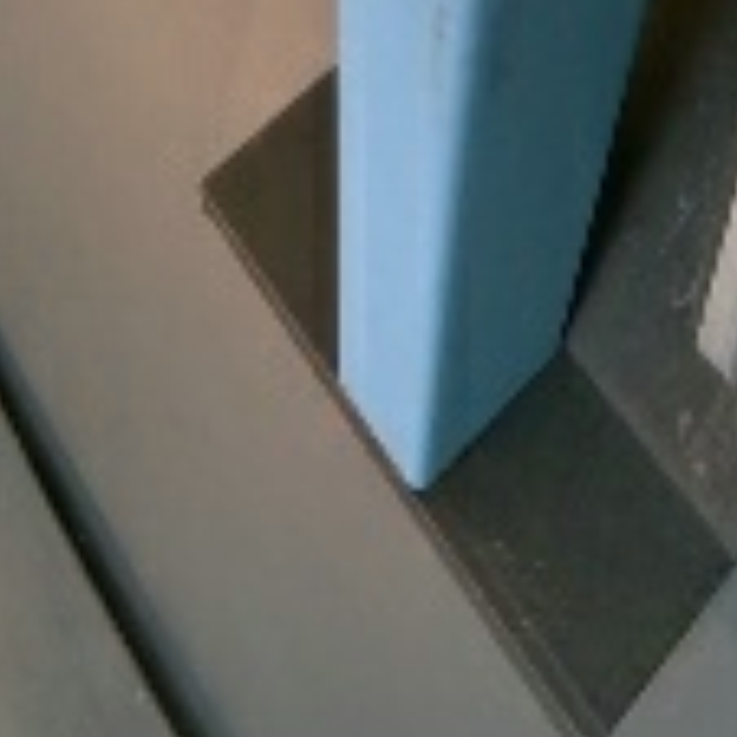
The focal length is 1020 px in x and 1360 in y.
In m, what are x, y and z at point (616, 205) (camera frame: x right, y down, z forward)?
(0.049, -0.024, 0.197)

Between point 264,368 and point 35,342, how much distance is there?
0.324 feet

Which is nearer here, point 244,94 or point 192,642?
point 244,94

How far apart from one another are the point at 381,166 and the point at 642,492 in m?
0.084

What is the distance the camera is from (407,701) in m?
0.256

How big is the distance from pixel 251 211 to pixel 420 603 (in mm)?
82

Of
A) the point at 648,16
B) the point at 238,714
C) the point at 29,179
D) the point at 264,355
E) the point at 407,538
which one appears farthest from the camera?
the point at 29,179

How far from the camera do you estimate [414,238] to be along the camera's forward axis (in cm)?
14.5

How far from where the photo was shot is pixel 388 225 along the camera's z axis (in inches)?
5.96

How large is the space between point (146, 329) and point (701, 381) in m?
0.167

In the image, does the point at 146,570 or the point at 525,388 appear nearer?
the point at 525,388

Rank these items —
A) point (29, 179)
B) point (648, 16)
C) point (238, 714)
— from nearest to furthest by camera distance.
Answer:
point (648, 16) < point (238, 714) < point (29, 179)

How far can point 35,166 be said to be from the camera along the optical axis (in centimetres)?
32.1

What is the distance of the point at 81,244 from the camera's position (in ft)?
1.023

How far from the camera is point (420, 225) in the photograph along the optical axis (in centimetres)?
14.2

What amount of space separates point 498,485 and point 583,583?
0.83 inches

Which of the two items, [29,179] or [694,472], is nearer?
[694,472]

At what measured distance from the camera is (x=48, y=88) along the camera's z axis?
313mm

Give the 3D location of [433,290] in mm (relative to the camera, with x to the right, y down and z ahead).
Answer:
(10, -9, 150)

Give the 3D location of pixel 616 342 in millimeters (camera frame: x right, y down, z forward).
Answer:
(50, -4, 201)

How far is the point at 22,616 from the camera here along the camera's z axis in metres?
0.312

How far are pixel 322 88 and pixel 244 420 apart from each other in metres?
0.078

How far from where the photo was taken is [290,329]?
215mm
